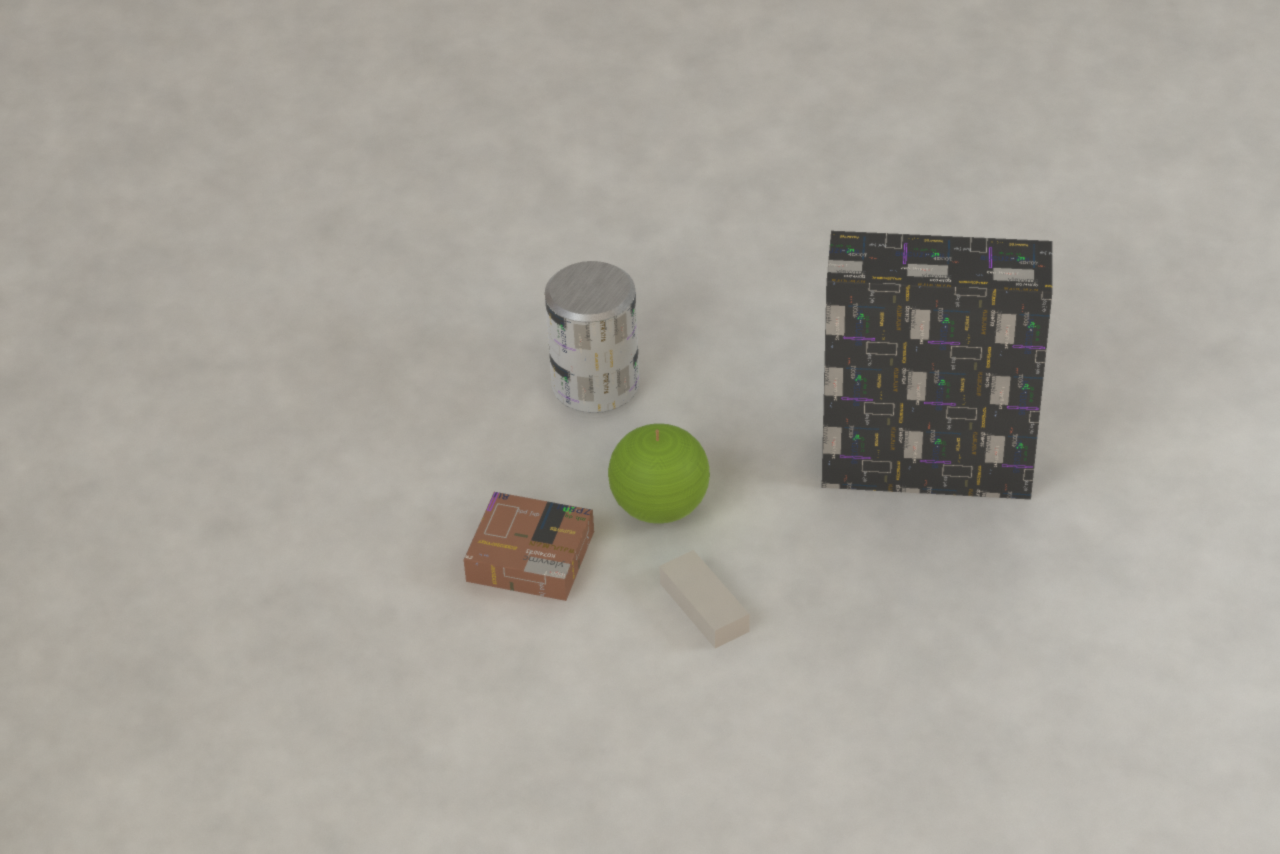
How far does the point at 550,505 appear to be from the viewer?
206.7 centimetres

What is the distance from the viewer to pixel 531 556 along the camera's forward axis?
202.8cm

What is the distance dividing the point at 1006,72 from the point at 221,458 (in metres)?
0.85

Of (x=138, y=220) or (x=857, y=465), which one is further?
(x=138, y=220)

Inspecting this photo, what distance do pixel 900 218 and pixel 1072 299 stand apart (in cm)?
18.1

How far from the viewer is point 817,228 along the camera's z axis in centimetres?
234.0

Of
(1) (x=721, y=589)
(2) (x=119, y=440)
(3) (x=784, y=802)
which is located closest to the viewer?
(3) (x=784, y=802)

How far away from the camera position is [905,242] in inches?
78.07

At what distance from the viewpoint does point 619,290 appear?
2122 mm

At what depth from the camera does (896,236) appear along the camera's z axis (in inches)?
78.28

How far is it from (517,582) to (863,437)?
11.63 inches

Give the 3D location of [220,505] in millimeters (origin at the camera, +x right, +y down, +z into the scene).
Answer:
(-339, 63, 2116)

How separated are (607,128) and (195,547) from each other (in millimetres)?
619

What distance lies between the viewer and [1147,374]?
2191mm

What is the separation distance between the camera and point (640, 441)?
205.0 cm

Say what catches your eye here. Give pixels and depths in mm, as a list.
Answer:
- can (592, 336): 2114 mm

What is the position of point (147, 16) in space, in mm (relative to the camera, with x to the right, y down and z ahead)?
(-491, -409, 2607)
